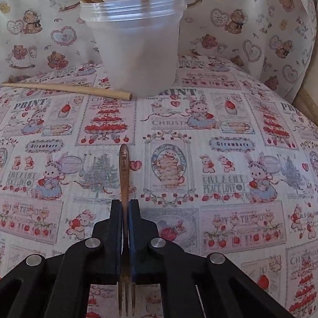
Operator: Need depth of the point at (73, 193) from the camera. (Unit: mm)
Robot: Roughly 135 millimeters.
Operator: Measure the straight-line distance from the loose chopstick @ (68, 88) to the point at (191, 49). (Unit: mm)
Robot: Roughly 171 millimeters.
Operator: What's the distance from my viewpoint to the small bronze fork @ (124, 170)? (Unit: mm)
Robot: Roughly 144 millimeters.
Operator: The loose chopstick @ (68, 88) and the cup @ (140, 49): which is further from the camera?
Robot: The loose chopstick, it's more distant.
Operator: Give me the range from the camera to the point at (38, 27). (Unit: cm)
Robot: Somewhere near 16 centimeters.
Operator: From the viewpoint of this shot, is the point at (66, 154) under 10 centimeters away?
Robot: No
